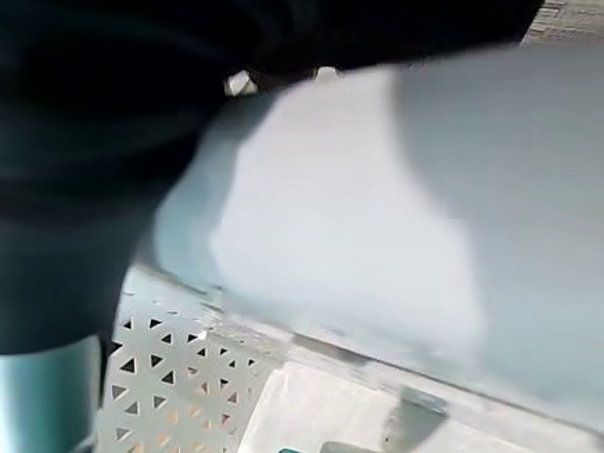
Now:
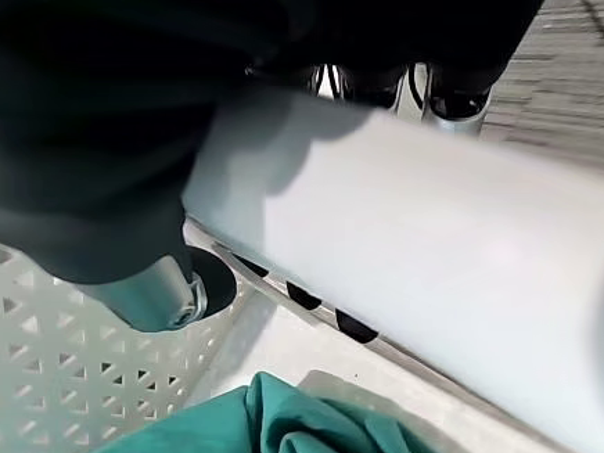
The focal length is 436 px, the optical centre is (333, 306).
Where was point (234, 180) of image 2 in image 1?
moved
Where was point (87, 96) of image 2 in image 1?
on the gripper
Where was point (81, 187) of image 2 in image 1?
on the gripper
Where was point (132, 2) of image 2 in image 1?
on the gripper
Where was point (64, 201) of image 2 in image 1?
on the gripper
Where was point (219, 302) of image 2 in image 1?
on the gripper
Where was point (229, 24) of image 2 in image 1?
on the gripper
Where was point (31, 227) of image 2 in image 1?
on the gripper
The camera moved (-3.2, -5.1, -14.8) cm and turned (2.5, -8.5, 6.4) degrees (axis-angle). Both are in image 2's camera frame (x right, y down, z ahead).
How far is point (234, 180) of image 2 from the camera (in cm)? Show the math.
Same point in image 1: it moved, so can't triangulate
Estimated depth ~ 6.8 cm
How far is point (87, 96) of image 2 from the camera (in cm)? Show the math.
Same point in image 1: it moves with the camera, so can't triangulate
Estimated depth ~ 4.8 cm
